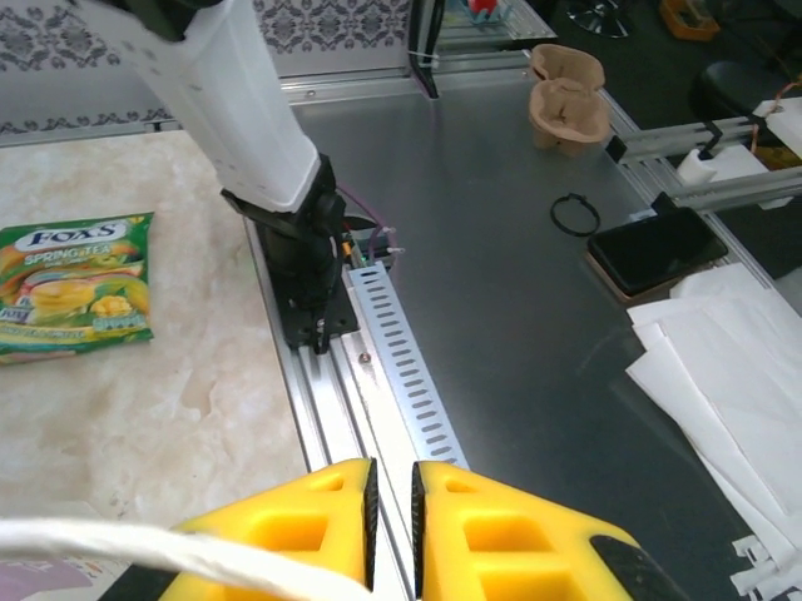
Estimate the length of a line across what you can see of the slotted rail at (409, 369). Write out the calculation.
Real span ~ 3.8 cm
Edges: (388, 378), (424, 363)
Span in the image = sqrt((424 - 388)**2 + (378 - 363)**2) = 39 px
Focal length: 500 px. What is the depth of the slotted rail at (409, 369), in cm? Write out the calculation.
Distance from the camera = focal length * real span / span in the image = 500 * 3.8 / 39 = 48.7 cm
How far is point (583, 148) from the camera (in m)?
0.664
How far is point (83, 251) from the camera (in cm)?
45.4
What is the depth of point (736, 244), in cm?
61.5
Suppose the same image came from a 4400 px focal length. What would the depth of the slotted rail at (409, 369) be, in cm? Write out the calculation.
Distance from the camera = focal length * real span / span in the image = 4400 * 3.8 / 39 = 428.7 cm
